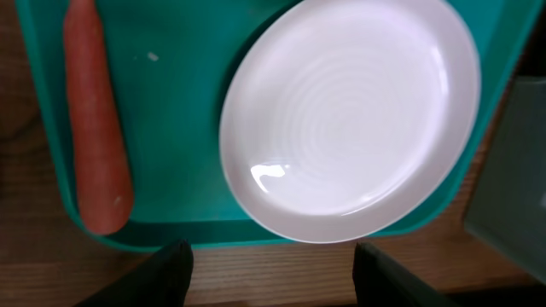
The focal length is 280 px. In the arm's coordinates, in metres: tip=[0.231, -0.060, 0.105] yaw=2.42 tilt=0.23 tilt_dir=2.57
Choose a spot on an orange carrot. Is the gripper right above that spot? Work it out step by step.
Orange carrot: pixel (103, 176)
Spot straight below the gripper: (237, 144)
Gap right in the picture ≈ -0.081 m
Gap up in the picture ≈ -0.010 m
Picture right, in the arm's axes = (cos(yaw), sin(yaw)) = (cos(2.42), sin(2.42)) = (-0.751, 0.661)
Picture up, in the arm's axes = (-sin(yaw), cos(yaw)) = (-0.661, -0.751)
Move = gap right * picture right + gap up * picture up = -0.081 * (-0.751, 0.661) + (-0.010) * (-0.661, -0.751) = (0.067, -0.046) m
Target = tip + move = (0.231, -0.060) + (0.067, -0.046) = (0.298, -0.106) m
Distance to move = sqrt(0.067^2 + (-0.046)^2) = 0.081 m
Lined up (within 0.02 m)? 0.081 >= 0.02, so no
